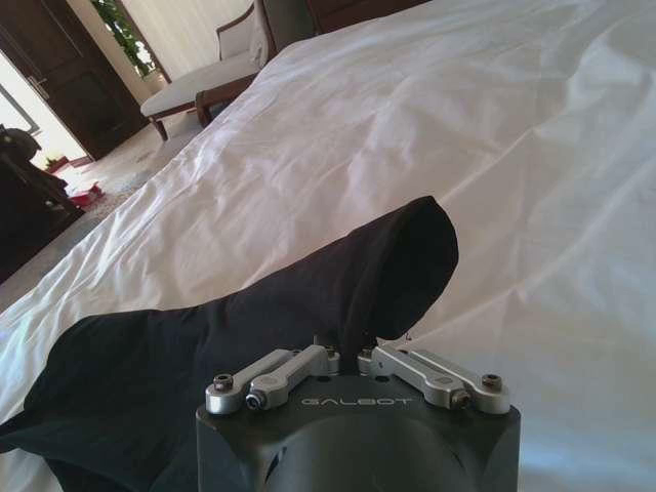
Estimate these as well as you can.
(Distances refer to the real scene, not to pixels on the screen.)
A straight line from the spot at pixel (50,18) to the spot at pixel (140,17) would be 106.4 centimetres long.
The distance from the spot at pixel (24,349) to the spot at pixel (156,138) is 405.9 centimetres.
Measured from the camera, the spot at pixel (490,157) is 49.5 centimetres away.
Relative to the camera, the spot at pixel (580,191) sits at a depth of 39.0 centimetres.
